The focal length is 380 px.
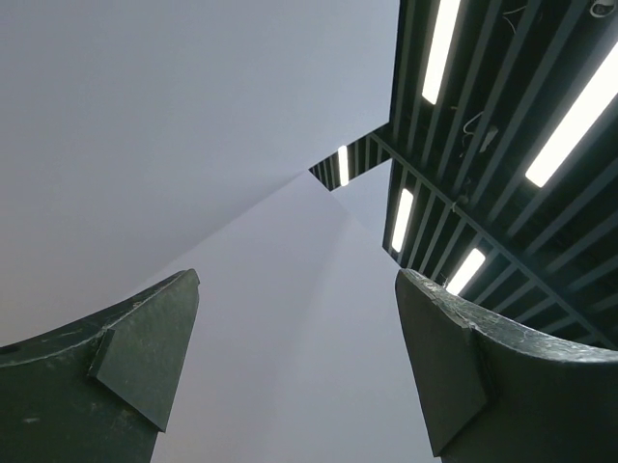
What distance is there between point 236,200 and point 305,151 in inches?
8.35

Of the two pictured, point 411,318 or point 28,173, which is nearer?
point 411,318

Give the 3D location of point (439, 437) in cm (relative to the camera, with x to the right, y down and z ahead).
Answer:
(3.6, 5.6, 10.5)

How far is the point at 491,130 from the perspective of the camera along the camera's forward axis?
81.31 inches

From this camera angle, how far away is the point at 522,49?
5.335 feet

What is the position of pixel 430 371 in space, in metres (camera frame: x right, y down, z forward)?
(0.036, 0.041, 0.114)

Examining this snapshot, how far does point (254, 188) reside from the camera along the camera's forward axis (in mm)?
937

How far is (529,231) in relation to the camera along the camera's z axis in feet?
7.45

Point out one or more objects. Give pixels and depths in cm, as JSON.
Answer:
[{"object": "ceiling lights", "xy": [580, 117], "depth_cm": 153.8}]

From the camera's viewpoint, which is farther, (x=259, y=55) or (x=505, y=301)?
(x=505, y=301)

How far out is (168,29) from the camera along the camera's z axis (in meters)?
0.54

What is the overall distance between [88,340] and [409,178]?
10.176 feet

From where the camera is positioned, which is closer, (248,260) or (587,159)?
(248,260)

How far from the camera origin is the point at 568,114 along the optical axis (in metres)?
1.58

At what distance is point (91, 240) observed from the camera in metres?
0.74

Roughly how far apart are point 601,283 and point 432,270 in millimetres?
1523

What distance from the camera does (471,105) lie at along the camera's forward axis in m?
2.07

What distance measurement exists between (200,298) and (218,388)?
21.3cm
